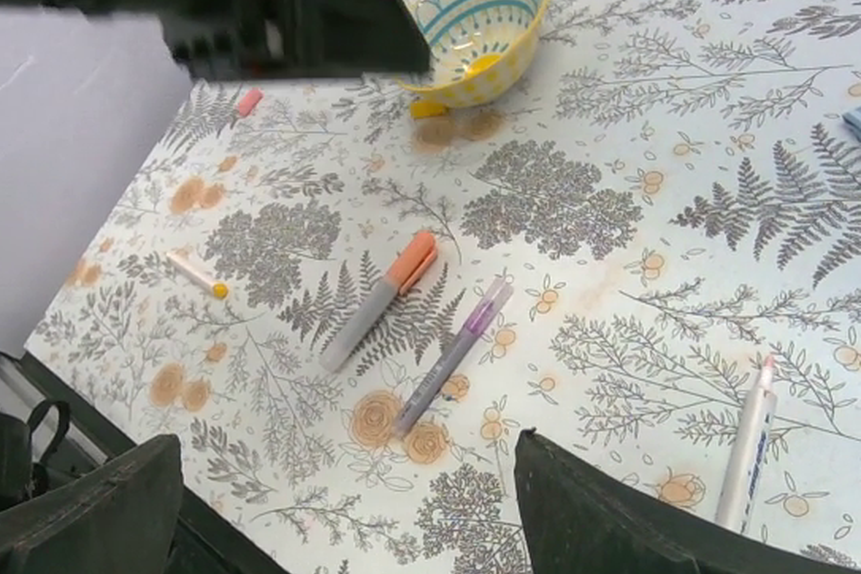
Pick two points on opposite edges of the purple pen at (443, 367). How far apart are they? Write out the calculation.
Actual size ≈ 12.1 cm
Endpoints: (395, 433), (506, 283)
Apparent size = √((506 − 395)² + (433 − 283)²) = 187 px
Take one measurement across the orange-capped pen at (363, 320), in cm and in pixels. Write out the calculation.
Actual size ≈ 11.7 cm
Endpoints: (324, 367), (434, 237)
Apparent size = √((434 − 324)² + (367 − 237)²) = 170 px
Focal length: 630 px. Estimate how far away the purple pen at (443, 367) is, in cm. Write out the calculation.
Depth = focal length × actual size ÷ apparent size = 630 × 12.1 ÷ 187 = 40.8 cm
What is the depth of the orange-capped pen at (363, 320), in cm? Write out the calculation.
Depth = focal length × actual size ÷ apparent size = 630 × 11.7 ÷ 170 = 43.4 cm
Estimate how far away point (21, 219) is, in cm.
68.4
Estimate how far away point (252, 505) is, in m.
0.44
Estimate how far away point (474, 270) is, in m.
0.42
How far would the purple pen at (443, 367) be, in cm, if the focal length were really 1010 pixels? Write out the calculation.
Depth = focal length × actual size ÷ apparent size = 1010 × 12.1 ÷ 187 = 65.4 cm
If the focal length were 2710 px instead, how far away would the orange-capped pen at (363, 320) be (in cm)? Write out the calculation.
Depth = focal length × actual size ÷ apparent size = 2710 × 11.7 ÷ 170 = 186.5 cm
